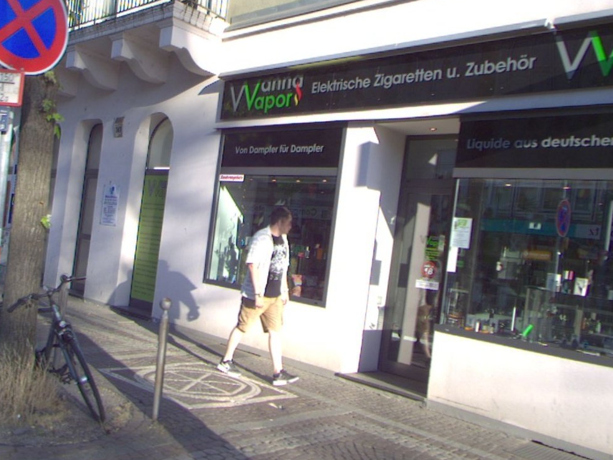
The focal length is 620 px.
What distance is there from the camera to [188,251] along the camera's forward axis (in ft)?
30.5

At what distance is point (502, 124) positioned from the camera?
6.44 m

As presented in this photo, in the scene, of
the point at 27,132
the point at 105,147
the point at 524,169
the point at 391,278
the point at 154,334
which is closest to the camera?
the point at 27,132

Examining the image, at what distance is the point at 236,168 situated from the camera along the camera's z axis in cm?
880

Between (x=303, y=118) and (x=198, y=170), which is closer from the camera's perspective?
(x=303, y=118)

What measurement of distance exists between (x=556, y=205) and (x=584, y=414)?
291 inches

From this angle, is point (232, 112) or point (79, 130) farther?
point (79, 130)

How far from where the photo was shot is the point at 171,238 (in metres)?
9.60

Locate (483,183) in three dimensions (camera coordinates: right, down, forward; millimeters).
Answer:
(1941, -498, 7229)

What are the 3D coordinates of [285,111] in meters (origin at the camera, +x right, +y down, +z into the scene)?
(-0.30, -1.51, 8.22)

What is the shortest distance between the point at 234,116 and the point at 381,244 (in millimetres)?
2845

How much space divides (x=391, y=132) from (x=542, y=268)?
4224mm

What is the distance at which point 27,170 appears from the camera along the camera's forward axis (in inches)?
177

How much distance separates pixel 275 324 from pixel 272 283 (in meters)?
0.45

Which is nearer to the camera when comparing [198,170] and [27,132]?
[27,132]

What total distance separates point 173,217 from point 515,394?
558 centimetres

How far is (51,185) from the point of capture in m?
4.60

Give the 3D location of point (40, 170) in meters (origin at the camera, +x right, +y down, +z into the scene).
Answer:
(-2.05, -0.44, 4.53)

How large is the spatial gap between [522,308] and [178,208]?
5956 millimetres

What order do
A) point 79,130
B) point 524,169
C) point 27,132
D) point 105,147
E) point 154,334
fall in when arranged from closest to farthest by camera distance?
1. point 27,132
2. point 524,169
3. point 154,334
4. point 105,147
5. point 79,130

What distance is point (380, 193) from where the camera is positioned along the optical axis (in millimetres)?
7607

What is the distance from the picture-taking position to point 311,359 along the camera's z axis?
7.63 metres

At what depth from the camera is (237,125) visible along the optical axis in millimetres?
8860
